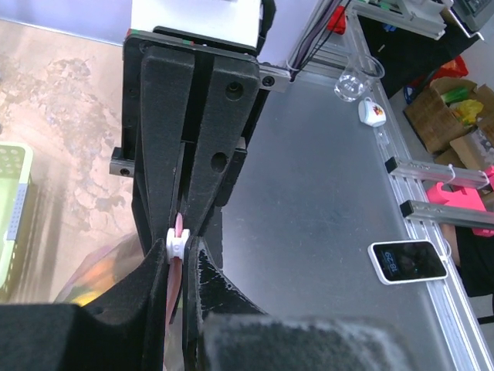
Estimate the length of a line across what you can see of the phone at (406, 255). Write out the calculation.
True size ≈ 8.2 cm
Endpoints: (405, 240), (409, 282)
Size in the image = √((409 - 405)² + (282 - 240)²) = 42 px
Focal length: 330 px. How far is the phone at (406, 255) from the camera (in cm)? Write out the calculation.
Depth = focal length × true size / size in the image = 330 × 8.2 / 42 = 64.4 cm
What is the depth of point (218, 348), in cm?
3.1
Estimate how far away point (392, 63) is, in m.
1.455
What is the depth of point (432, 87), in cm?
229.3
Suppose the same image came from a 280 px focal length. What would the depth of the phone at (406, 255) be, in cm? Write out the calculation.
Depth = focal length × true size / size in the image = 280 × 8.2 / 42 = 54.7 cm
